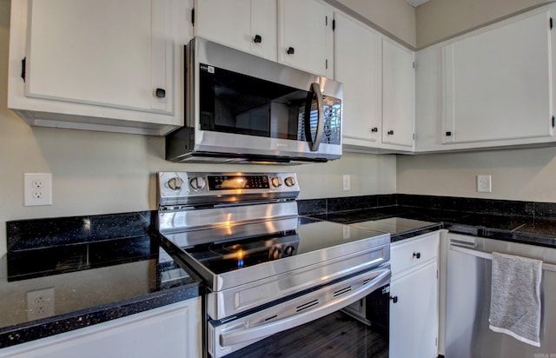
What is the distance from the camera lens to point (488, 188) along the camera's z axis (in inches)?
72.4

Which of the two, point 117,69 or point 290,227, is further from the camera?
point 290,227

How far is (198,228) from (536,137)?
186cm

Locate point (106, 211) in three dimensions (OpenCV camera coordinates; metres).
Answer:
(-0.71, 0.13, 1.11)

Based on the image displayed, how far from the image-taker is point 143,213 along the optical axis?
117 centimetres

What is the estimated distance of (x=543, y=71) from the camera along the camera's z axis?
57.6 inches

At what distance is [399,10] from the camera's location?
1.85 m

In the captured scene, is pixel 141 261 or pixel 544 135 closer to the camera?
pixel 141 261

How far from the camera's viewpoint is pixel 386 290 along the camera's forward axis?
118 centimetres

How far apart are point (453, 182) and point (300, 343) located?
5.81ft

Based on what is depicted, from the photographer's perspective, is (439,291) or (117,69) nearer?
(117,69)

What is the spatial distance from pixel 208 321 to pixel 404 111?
71.4 inches

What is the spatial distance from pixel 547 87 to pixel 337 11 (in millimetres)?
1213

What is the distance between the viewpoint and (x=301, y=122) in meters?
1.21

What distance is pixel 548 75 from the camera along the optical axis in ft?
4.76

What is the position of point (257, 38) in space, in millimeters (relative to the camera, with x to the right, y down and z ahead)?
(-89, -614, 1171)

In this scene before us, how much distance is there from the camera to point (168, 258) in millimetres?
902

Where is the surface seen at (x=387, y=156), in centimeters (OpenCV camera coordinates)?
(92, -19, 227)

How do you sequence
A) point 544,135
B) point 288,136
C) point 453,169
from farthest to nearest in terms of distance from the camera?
point 453,169 > point 544,135 > point 288,136

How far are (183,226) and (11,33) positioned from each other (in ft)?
2.72

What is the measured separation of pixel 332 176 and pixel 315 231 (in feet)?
2.28

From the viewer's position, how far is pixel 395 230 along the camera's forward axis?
4.32 feet

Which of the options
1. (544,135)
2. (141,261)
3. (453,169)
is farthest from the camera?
(453,169)
